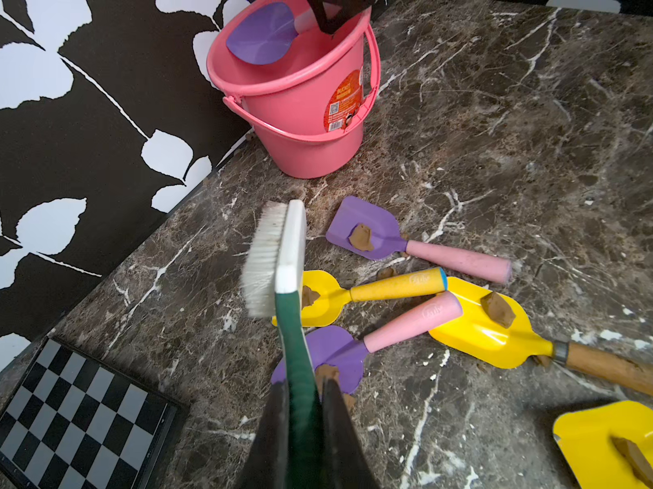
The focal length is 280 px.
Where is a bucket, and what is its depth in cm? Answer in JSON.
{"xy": [298, 97], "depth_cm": 30.0}
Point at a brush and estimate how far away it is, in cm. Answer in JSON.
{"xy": [271, 277], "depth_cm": 12.6}
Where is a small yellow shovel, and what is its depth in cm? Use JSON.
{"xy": [473, 333], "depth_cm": 27.5}
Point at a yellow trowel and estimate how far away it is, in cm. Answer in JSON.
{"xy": [622, 449], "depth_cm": 21.3}
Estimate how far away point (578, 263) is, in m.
0.285
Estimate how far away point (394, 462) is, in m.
0.257
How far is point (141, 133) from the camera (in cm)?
44.8
